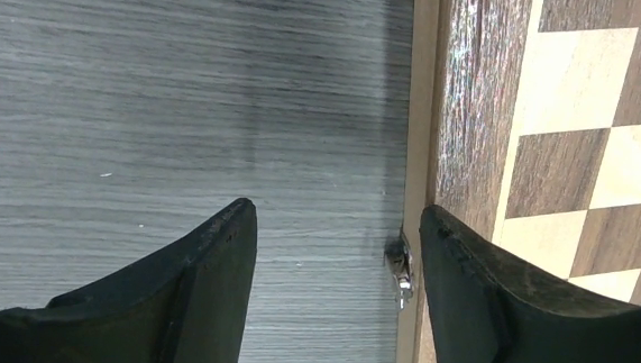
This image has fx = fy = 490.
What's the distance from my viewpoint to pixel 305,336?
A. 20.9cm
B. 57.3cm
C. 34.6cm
A
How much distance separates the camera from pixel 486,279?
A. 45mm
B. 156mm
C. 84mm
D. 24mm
C
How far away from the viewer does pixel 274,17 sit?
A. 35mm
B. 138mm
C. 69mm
B
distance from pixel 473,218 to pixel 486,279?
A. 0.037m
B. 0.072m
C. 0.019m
B
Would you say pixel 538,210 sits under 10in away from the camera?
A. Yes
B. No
A
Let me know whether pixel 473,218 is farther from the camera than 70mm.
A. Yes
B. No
A
